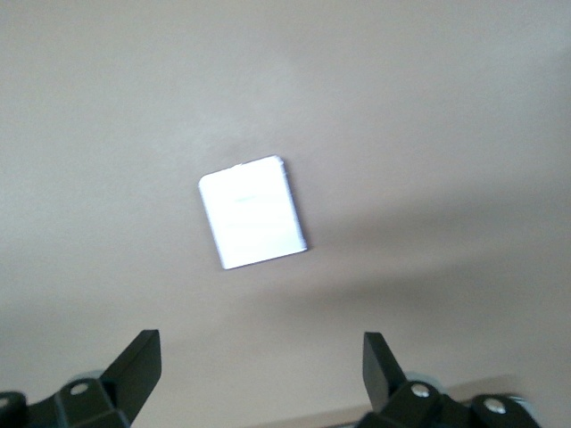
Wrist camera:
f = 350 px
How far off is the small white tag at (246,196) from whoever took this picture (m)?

0.311 metres

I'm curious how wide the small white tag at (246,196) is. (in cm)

7.7 centimetres

